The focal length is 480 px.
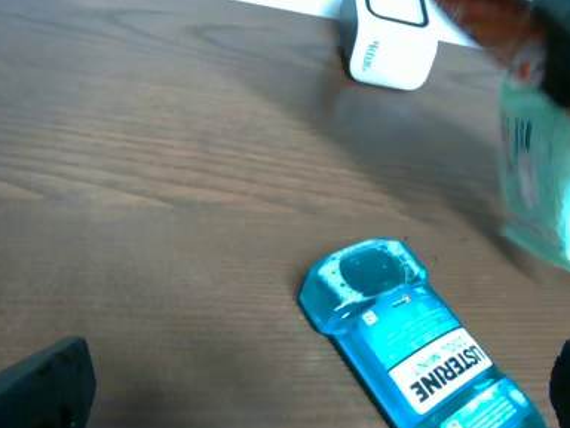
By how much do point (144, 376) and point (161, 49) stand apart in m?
0.307

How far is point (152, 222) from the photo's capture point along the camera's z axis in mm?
298

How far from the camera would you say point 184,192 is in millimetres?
321

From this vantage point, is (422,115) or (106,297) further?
(422,115)

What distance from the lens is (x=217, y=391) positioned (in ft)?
0.773

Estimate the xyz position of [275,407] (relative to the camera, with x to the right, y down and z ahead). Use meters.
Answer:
(-0.004, 0.093, 0.236)

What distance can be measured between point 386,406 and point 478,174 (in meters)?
0.261

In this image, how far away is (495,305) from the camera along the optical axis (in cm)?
31.8

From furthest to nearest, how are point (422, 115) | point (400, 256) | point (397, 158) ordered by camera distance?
point (422, 115)
point (397, 158)
point (400, 256)

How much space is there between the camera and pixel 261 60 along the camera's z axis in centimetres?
46.8

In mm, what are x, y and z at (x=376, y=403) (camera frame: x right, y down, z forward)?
(48, 98, 250)

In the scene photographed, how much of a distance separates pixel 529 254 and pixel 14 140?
1.226 ft

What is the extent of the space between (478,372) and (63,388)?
203 mm

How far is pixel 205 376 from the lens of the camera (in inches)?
9.43

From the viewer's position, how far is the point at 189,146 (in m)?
0.354

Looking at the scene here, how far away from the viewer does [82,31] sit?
16.74 inches

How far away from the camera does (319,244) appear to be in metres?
0.318

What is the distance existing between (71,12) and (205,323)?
0.339 m

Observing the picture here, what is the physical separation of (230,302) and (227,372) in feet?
0.134

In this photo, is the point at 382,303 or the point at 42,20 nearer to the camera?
the point at 382,303

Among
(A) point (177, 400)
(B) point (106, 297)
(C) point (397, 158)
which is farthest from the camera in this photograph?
(C) point (397, 158)

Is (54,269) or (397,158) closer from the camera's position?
(54,269)

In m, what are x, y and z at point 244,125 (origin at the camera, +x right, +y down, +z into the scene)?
(-0.032, -0.071, 0.388)
